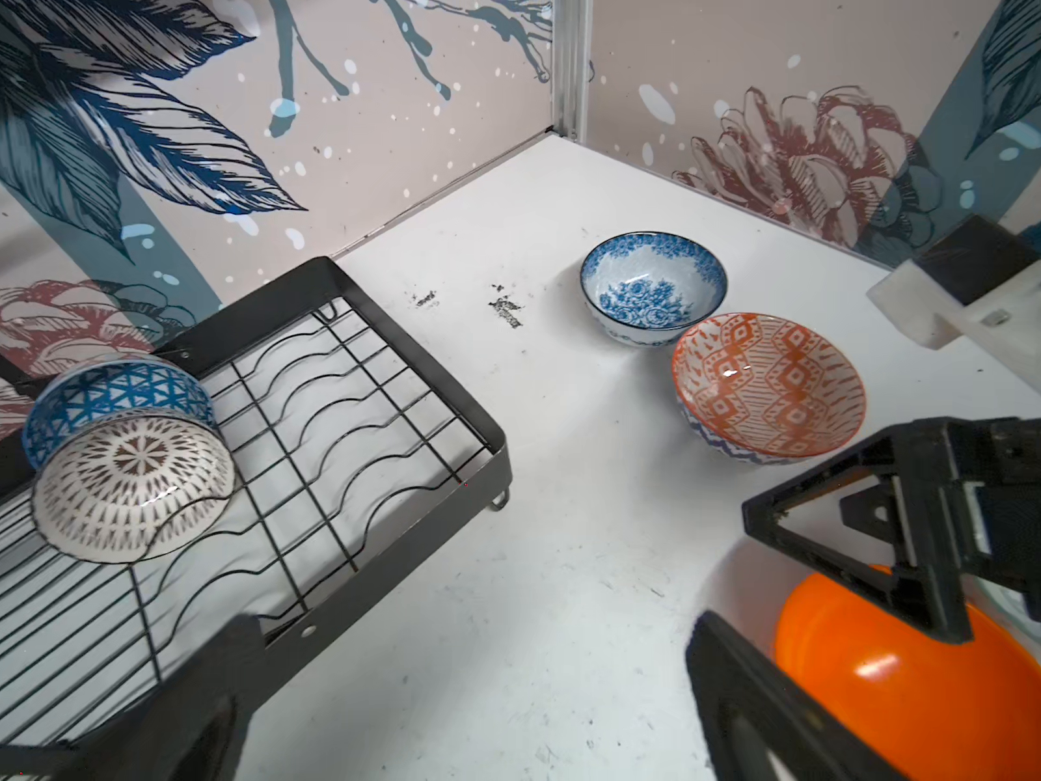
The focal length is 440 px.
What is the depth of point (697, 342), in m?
0.340
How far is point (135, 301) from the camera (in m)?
0.480
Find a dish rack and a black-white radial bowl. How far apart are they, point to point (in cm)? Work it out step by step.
Dish rack: pixel (32, 662), depth ≈ 29.0 cm
Black-white radial bowl: pixel (132, 489), depth ≈ 33.9 cm
Gap across the image ≈ 9.9 cm
Depth gap = 33.9 − 29.0 = 4.9 cm
Distance = √(gap across the image² + depth gap²) = √(9.9² + 4.9²) = 11.0 cm
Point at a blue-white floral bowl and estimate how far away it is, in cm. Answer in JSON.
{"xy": [652, 278], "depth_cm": 42.2}
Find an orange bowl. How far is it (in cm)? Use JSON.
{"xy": [961, 711], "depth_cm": 22.1}
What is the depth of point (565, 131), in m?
0.703
